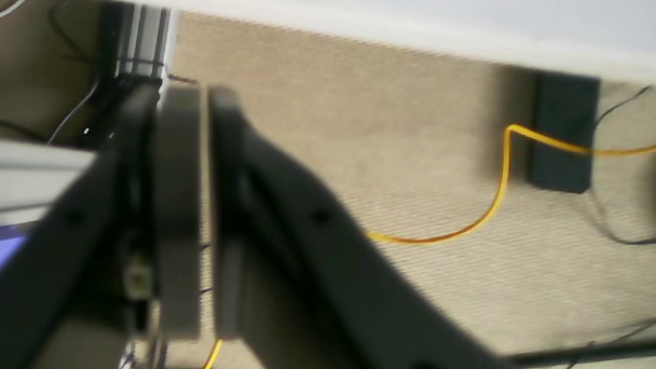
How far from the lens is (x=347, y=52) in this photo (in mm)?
1000

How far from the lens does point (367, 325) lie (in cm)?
6.7

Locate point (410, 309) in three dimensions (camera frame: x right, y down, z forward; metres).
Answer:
(0.009, 0.014, 0.070)

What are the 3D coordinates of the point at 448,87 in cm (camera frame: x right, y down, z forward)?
(18.8, -15.9, 102.5)

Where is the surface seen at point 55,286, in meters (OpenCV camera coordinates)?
(-0.032, 0.012, 0.066)

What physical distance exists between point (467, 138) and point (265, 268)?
3.207 ft

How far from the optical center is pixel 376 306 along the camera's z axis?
0.228ft

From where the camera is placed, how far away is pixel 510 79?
3.407ft

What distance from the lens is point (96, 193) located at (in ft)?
0.273

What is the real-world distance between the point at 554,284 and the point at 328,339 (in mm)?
1048

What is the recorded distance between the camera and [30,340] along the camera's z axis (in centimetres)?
5.9

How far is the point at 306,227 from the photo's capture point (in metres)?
0.081

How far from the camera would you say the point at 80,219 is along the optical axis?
7.9 cm

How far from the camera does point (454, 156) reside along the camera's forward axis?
103.0cm
